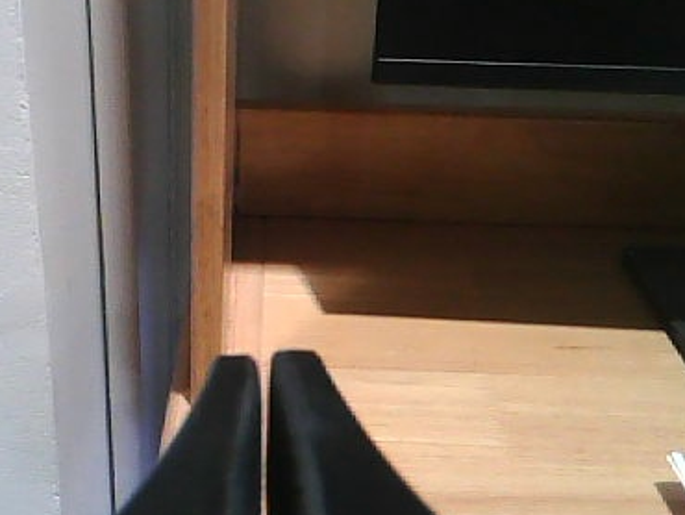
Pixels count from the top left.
Which is closest to the camera between the surface at x=471, y=452 and the surface at x=278, y=4? Return JSON. Answer: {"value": "surface at x=471, y=452"}
As seen in the photo, which lies farther from the camera: the surface at x=123, y=239 or the surface at x=682, y=197? Return JSON. Answer: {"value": "surface at x=682, y=197"}
Which object lies further away from the lens, the surface at x=104, y=43 or the surface at x=147, y=480? Return JSON. Answer: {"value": "surface at x=104, y=43"}
